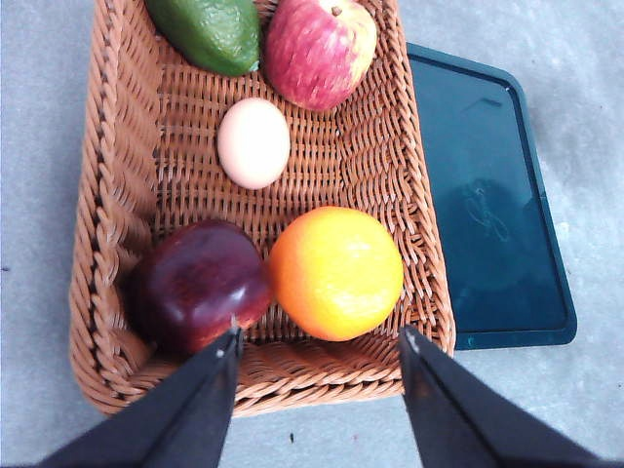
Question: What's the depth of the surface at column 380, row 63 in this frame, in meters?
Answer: 0.322 meters.

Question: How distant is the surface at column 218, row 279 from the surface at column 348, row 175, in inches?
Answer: 5.9 inches.

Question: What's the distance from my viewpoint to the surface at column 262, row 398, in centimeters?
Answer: 20.4 centimeters.

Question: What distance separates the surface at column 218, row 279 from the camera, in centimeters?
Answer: 20.4 centimeters.

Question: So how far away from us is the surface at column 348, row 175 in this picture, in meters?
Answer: 0.324 meters.

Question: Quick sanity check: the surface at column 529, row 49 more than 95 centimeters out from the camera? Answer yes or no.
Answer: No.

